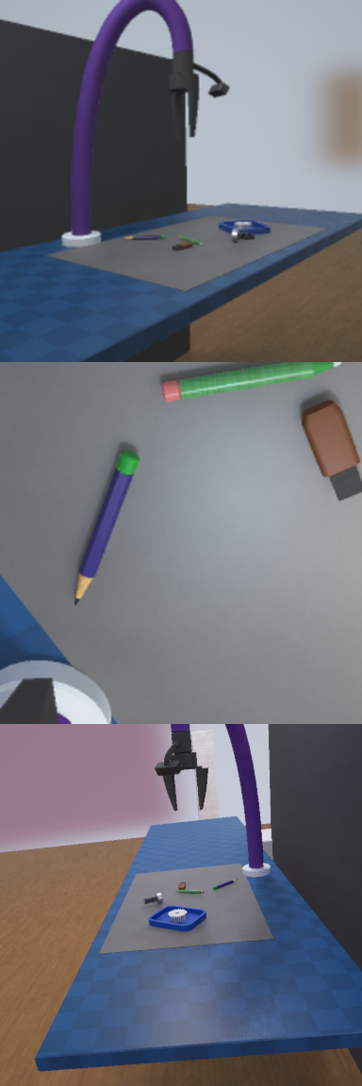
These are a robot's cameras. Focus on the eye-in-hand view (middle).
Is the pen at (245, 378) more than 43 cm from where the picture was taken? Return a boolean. false
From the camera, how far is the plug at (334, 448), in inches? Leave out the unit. 14.0
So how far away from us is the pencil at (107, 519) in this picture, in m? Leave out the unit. 0.376
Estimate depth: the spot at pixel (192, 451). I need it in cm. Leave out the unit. 36.7
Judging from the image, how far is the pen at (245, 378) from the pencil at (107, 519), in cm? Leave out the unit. 10.7
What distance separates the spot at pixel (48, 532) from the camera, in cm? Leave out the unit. 39.0
